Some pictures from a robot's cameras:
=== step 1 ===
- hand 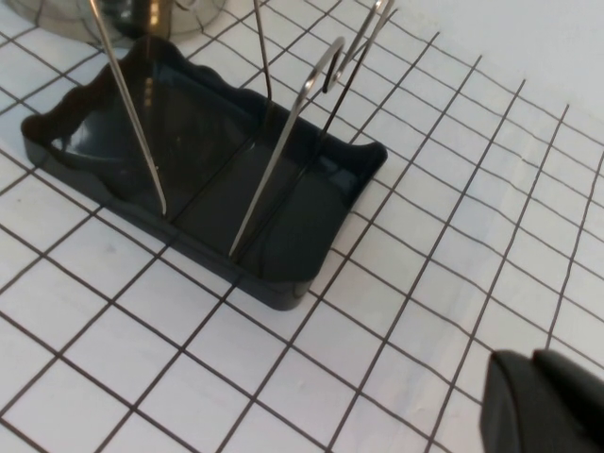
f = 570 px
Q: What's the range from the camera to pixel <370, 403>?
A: About 33.4 centimeters.
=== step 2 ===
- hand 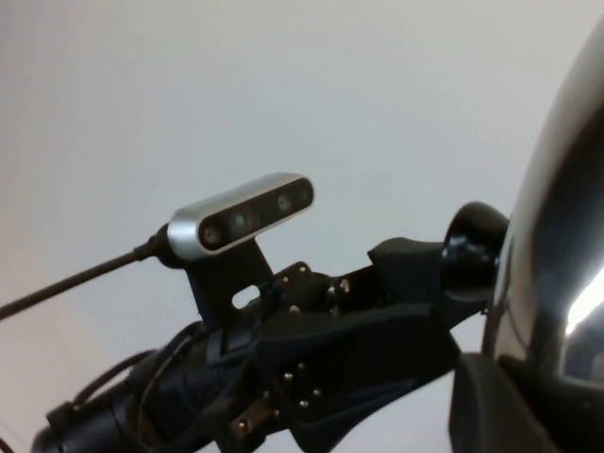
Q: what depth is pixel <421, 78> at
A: About 66.1 centimeters.
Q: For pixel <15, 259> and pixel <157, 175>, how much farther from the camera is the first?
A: About 15.3 centimeters.
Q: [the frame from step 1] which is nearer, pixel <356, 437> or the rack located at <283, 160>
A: Pixel <356, 437>.
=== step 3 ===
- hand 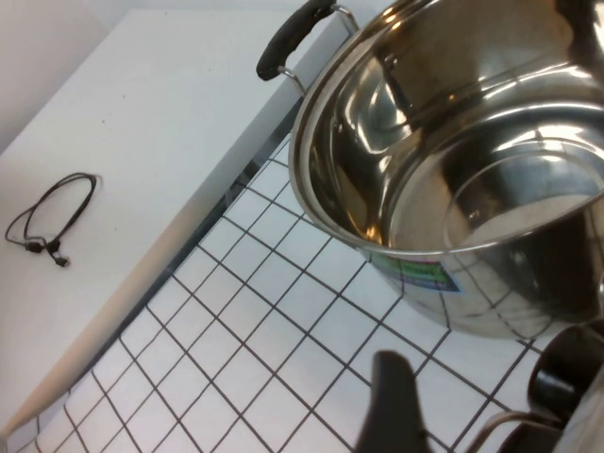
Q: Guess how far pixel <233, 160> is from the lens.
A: About 69.3 centimeters.
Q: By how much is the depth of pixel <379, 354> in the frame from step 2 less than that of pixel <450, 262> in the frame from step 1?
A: 21.8 centimeters.
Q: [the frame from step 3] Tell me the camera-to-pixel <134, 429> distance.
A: About 50.2 centimeters.
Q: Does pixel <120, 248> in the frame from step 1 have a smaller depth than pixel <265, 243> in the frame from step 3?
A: Yes.
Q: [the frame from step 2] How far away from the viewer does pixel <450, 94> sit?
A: About 65.9 centimeters.
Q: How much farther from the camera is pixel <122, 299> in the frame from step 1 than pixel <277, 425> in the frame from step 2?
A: 11.8 centimeters.
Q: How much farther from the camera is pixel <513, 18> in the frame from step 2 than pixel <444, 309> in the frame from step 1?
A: 23.0 centimeters.
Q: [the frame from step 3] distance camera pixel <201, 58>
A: About 85.7 centimeters.
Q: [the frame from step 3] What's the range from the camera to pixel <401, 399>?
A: About 9.4 centimeters.
